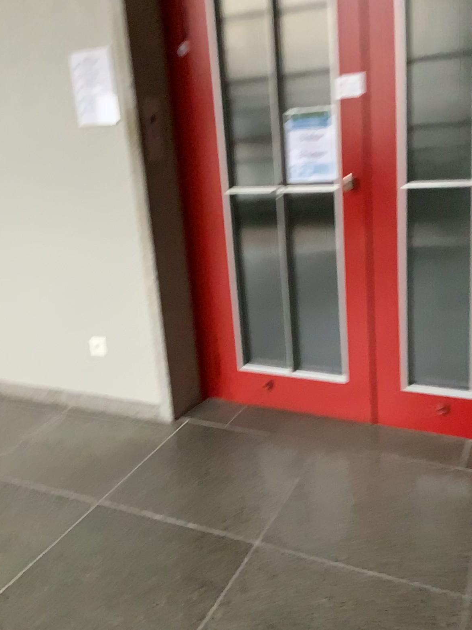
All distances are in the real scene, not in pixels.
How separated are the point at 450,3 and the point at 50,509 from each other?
419 centimetres

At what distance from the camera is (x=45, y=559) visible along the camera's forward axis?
2.20m

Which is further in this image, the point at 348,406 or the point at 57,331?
the point at 57,331

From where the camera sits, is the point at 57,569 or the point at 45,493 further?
the point at 45,493

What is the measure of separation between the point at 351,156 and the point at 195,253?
900mm

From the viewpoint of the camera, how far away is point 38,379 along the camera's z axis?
3443 millimetres

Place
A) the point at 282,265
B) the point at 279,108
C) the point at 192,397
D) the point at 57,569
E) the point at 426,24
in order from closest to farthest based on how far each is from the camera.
the point at 57,569 → the point at 279,108 → the point at 282,265 → the point at 192,397 → the point at 426,24

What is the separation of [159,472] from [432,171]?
3.16 meters

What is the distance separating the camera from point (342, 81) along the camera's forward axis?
2493 mm

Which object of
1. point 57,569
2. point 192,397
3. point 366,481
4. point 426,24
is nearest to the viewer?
point 57,569

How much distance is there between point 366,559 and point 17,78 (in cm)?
249

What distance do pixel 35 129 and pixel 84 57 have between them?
45cm

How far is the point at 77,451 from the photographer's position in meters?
2.90

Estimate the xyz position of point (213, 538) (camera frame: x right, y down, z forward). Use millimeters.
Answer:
(-79, 771, 2247)

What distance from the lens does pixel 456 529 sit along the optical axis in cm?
219

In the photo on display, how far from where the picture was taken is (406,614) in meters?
1.87

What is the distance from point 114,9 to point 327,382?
186 centimetres

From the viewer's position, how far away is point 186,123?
2836 millimetres

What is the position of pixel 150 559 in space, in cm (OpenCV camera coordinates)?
(-29, 81, 217)

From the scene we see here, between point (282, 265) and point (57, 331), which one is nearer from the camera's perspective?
point (282, 265)

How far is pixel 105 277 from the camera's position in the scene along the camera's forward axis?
303 cm

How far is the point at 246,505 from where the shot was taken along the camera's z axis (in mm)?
2414

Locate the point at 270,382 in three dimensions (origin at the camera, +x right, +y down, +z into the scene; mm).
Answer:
(165, 323, 3095)
